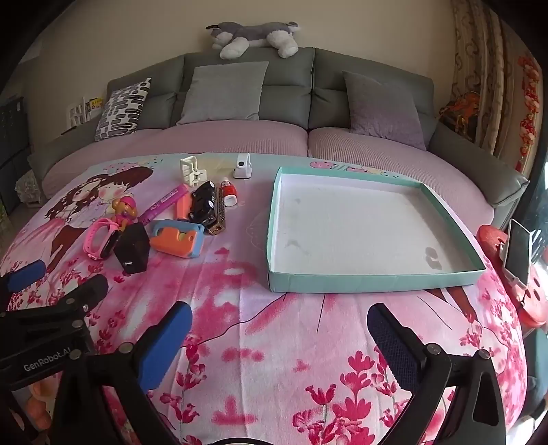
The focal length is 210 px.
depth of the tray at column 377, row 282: 0.19 metres
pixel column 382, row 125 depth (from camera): 0.75 metres
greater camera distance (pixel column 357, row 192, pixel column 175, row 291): pixel column 357, row 192
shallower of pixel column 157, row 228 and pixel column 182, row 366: pixel column 182, row 366
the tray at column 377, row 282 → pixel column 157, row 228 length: 0.26 metres
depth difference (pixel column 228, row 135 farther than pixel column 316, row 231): 0.36 metres
